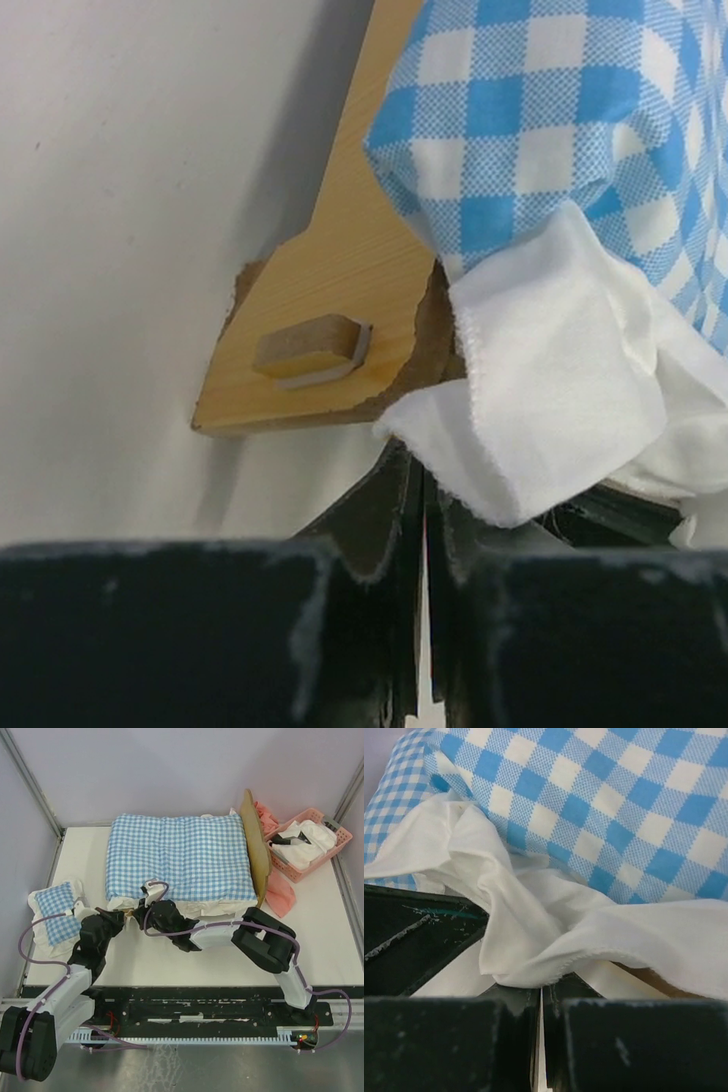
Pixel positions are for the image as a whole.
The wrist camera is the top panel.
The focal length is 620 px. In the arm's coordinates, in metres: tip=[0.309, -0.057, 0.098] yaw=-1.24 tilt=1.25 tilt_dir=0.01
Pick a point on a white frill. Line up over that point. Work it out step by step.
White frill: pixel (551, 366)
Spot straight below the gripper: (423, 427)
Error right in the image ≈ -0.015 m, after correcting for the viewing angle (in raw pixels, the point is right of the landing spot)
Error up in the image ≈ 0.004 m
Image right, in the arm's axes = (cos(yaw), sin(yaw)) = (cos(-1.24), sin(-1.24)) = (0.325, -0.946)
Image up, in the arm's axes = (-sin(yaw), cos(yaw)) = (0.946, 0.325)
Move = error right * image right + error up * image up = -0.015 * (0.325, -0.946) + 0.004 * (0.946, 0.325) = (-0.001, 0.015) m
Goal = tip + move = (0.309, -0.057) + (-0.001, 0.015) = (0.308, -0.042) m
Distance to move = sqrt((-0.001)^2 + 0.015^2) = 0.015 m
Lined up to begin with (within 0.02 m)? 0.015 < 0.02, so yes
